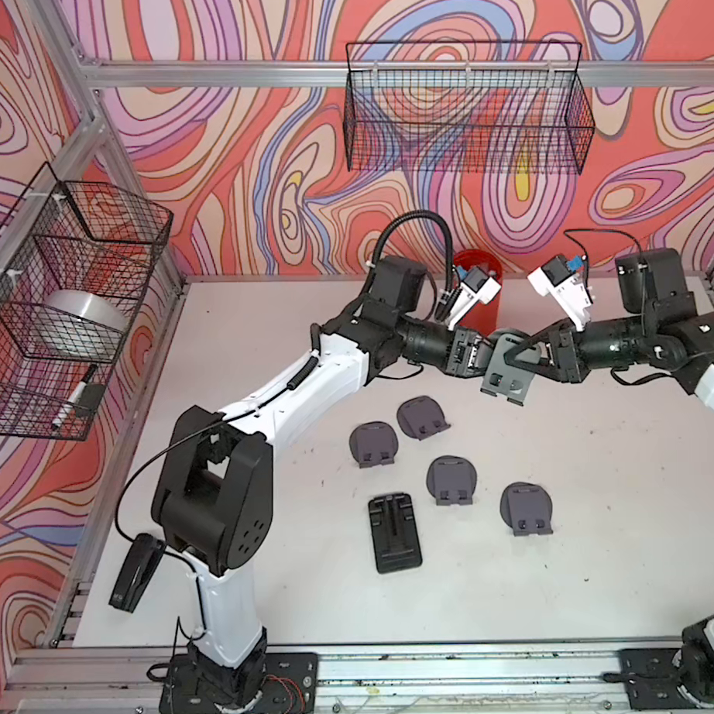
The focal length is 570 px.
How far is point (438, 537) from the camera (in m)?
0.879
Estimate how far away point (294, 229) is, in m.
1.165
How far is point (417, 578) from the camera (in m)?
0.849
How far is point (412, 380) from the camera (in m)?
0.746
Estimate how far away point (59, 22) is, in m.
0.831
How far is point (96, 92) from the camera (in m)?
0.915
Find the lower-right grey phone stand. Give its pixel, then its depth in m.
(526, 509), 0.894 m
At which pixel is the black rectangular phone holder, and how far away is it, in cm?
(395, 533), 85.4 cm
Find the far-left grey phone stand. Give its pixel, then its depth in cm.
(374, 444), 96.9 cm
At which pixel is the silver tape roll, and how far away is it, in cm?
(70, 324), 70.8 cm
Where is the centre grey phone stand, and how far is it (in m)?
(451, 481), 0.924 m
